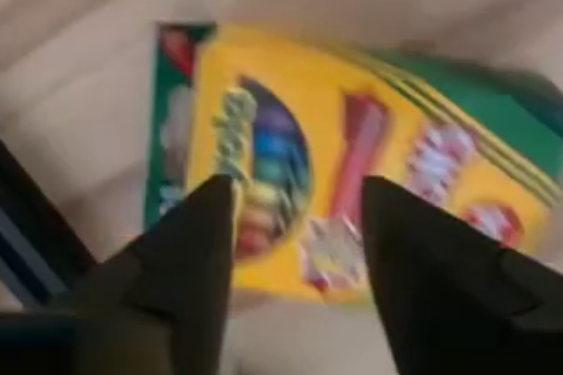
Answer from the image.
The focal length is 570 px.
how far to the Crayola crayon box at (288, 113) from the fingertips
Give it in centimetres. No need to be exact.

4

